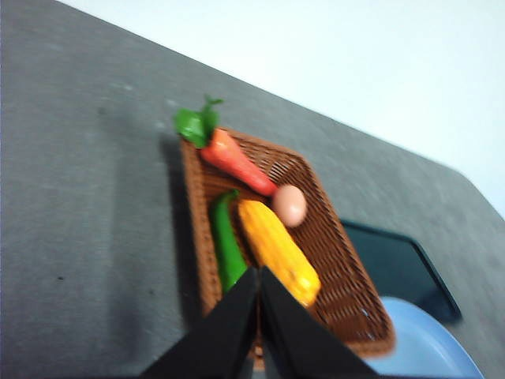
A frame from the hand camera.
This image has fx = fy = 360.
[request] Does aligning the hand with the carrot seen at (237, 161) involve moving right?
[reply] No
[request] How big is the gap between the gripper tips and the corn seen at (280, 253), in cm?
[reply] 23.9 cm
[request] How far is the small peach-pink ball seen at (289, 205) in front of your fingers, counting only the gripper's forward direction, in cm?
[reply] 30.3 cm
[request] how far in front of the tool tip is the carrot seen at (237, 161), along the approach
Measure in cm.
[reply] 31.1 cm
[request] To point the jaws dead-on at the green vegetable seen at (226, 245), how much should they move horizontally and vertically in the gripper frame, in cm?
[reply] Left 3.2 cm; down 10.1 cm
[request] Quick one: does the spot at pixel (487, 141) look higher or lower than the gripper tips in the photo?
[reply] Higher
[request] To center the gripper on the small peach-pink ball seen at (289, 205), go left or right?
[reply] Right
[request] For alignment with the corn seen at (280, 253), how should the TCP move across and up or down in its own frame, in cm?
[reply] Right 2.1 cm; down 11.4 cm
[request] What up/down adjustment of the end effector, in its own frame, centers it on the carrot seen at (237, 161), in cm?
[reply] Down 4.8 cm
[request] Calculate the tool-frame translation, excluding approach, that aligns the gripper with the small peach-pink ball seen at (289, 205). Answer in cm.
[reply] Right 3.7 cm; down 10.2 cm
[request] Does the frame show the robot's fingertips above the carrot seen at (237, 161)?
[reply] No
